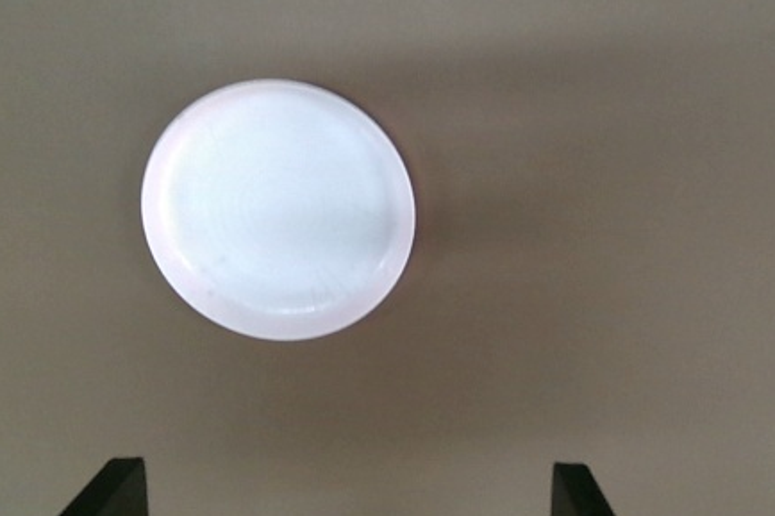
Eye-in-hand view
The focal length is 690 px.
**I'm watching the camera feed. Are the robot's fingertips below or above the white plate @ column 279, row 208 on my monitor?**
below

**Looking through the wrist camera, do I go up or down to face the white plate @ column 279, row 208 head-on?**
up

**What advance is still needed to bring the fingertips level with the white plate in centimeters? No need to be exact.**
33 centimetres

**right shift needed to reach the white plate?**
no

